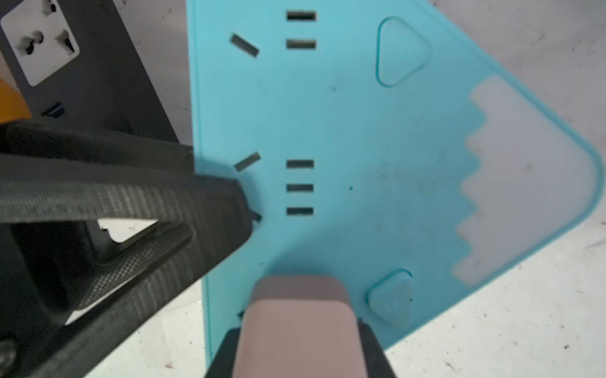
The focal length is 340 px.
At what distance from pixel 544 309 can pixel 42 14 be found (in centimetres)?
27.1

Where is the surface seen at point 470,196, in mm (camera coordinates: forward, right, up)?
(98, 47, -1)

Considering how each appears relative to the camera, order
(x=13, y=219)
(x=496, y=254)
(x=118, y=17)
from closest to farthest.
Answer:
(x=13, y=219), (x=496, y=254), (x=118, y=17)

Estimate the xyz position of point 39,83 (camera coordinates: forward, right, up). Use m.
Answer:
(0.157, -0.127, 0.048)

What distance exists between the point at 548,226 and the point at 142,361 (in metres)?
0.231

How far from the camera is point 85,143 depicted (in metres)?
0.109

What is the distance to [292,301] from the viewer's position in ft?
0.290

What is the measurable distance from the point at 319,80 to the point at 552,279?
0.506 ft

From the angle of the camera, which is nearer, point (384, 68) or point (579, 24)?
point (384, 68)

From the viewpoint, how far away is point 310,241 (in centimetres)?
9.9

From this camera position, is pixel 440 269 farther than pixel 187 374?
No

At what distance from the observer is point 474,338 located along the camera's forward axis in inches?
7.11

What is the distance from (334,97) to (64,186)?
0.066 meters

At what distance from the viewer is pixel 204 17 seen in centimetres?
7.9

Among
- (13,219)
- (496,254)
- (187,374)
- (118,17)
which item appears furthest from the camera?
(187,374)

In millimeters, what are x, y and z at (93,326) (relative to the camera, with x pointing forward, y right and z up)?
(87, -52, -32)

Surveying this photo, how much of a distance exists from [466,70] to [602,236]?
0.412 feet

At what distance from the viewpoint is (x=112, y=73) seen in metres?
0.154

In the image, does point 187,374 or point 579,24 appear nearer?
point 579,24

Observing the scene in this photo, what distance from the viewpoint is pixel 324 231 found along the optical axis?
0.098 meters

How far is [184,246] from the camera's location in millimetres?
90

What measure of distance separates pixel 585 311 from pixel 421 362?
79mm

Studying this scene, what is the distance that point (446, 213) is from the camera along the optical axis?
9.9 centimetres
